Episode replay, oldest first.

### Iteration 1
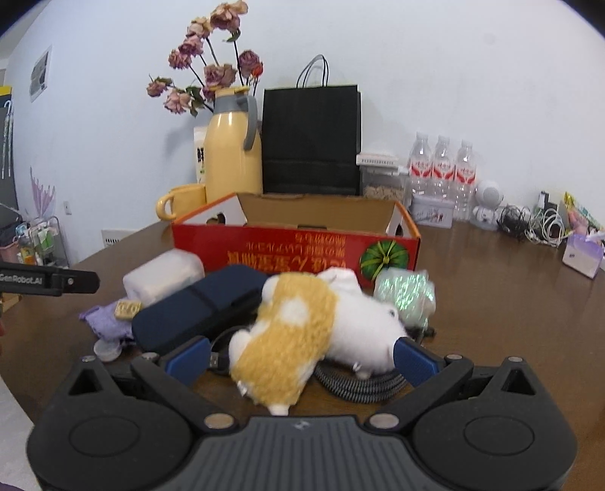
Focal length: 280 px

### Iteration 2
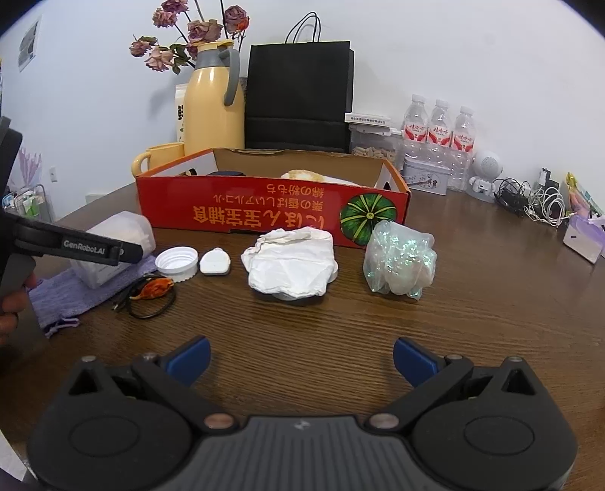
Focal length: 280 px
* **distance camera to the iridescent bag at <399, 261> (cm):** 20
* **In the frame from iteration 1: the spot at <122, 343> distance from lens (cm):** 23
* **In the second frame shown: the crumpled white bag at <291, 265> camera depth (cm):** 23
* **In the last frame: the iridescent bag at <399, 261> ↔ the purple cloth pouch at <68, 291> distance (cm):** 30
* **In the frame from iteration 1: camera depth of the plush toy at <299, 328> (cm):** 18
